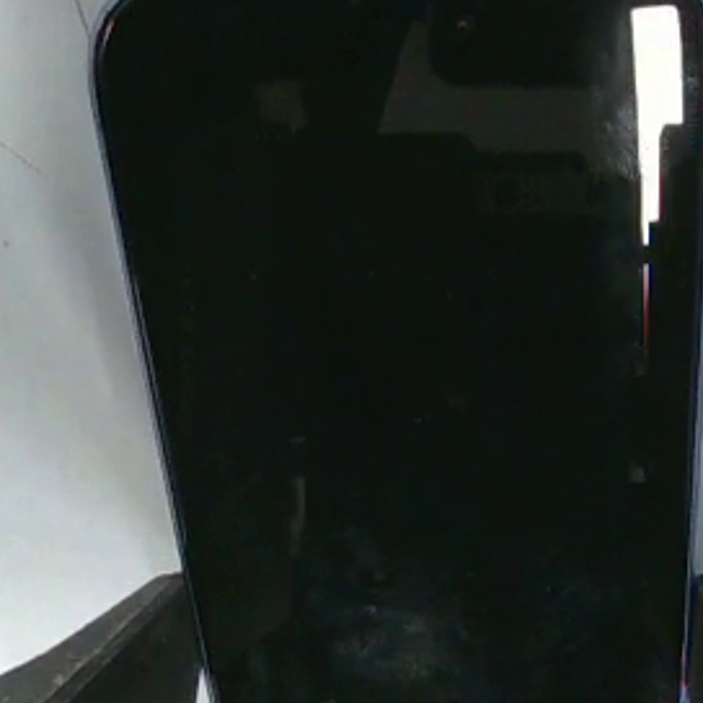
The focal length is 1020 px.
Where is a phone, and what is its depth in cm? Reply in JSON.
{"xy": [409, 182], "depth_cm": 12.2}
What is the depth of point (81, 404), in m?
0.152
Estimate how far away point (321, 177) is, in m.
0.122
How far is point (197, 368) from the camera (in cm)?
13.3
